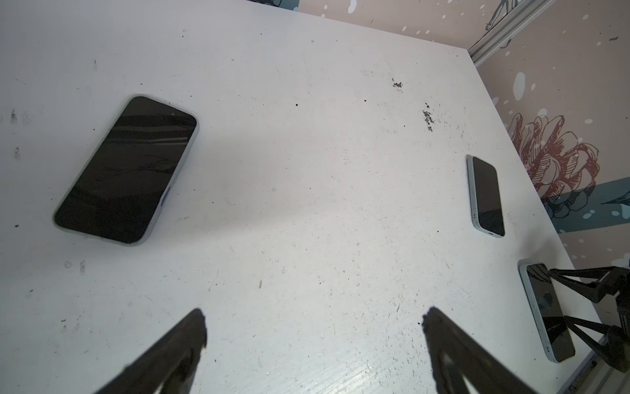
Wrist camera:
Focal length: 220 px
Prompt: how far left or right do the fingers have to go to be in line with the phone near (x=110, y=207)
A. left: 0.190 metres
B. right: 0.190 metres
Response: A. left: 0.190 metres

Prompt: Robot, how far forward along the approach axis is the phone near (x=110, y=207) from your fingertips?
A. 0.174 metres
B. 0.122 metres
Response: B. 0.122 metres

